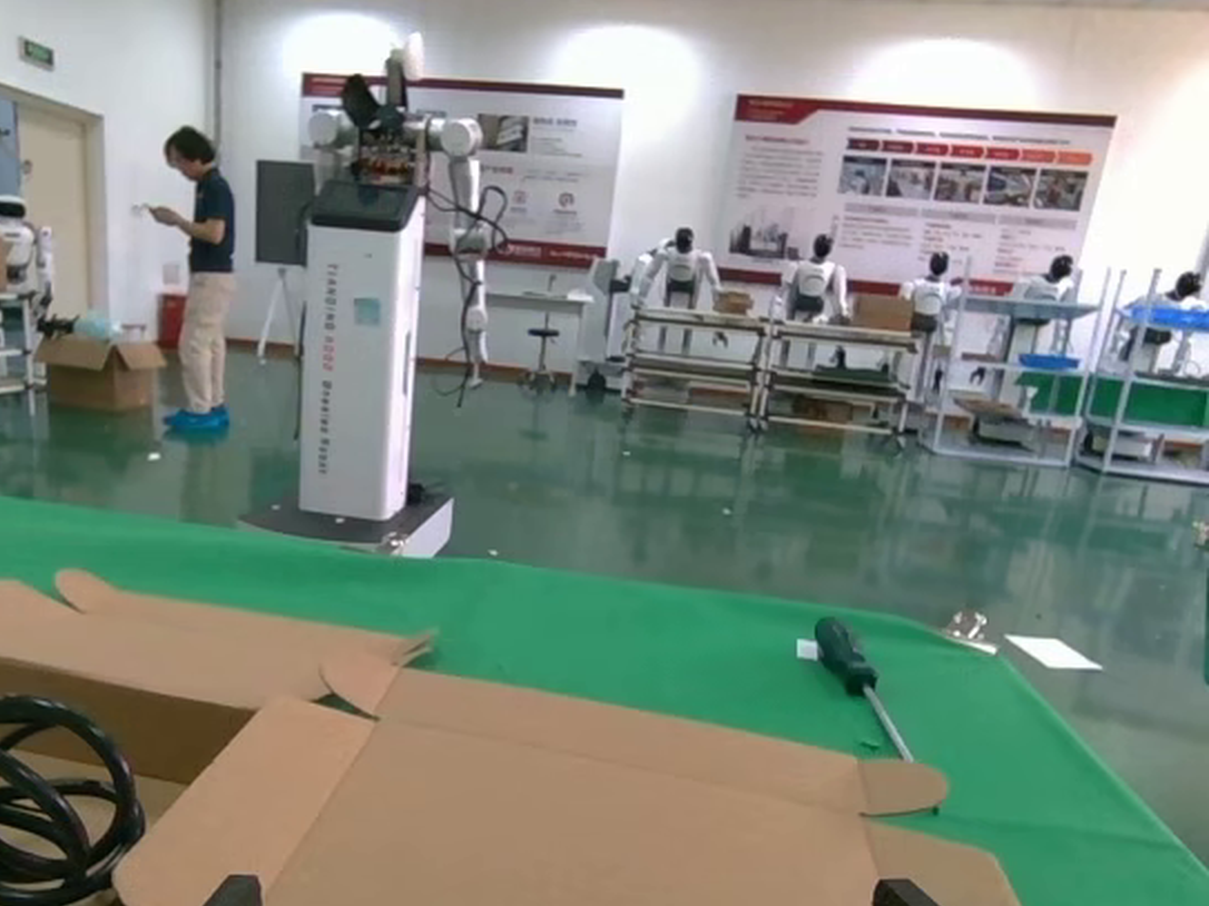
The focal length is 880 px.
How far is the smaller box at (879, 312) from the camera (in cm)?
579.2
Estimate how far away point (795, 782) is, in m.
0.41
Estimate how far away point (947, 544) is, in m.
3.93
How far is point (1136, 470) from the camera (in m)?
5.47
